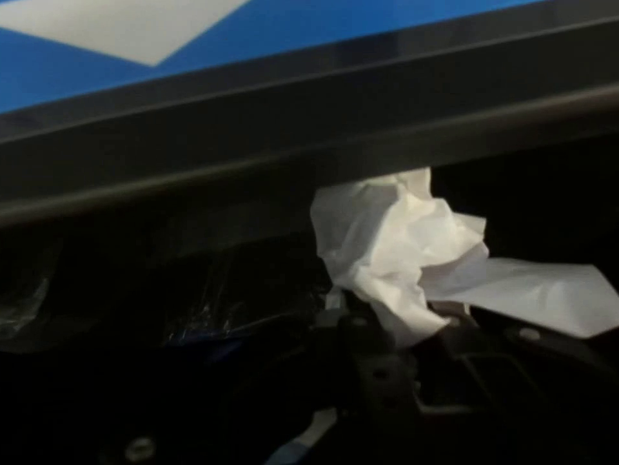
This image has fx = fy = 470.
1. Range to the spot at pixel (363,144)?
That's 98 millimetres.
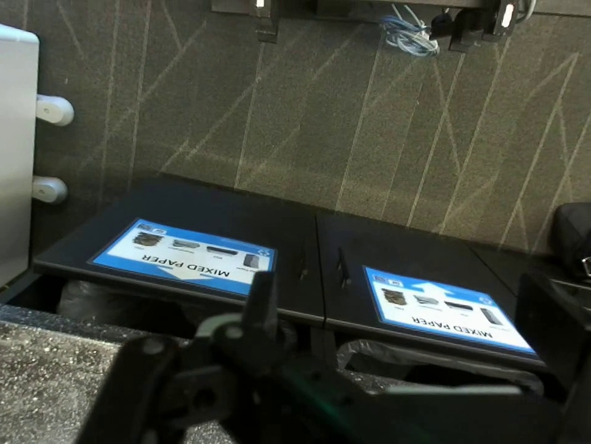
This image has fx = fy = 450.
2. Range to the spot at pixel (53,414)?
That's 566 millimetres.
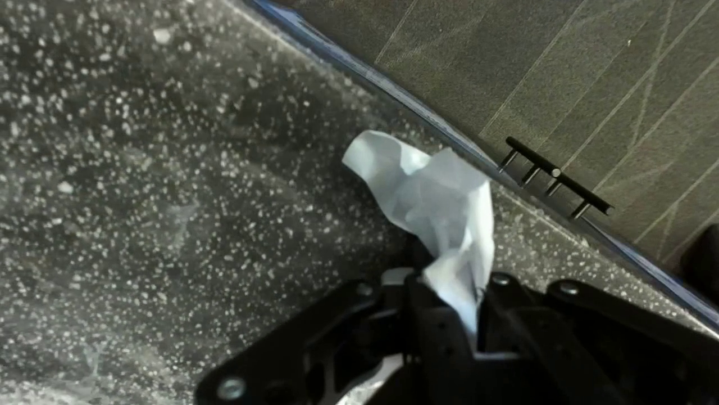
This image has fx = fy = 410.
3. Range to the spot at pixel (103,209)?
That's 167 millimetres.
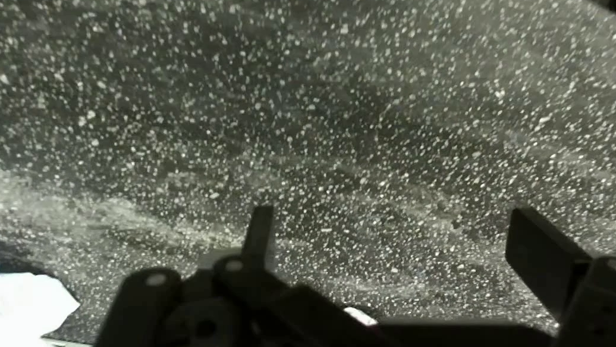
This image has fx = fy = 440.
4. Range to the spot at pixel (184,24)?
That's 195 millimetres.
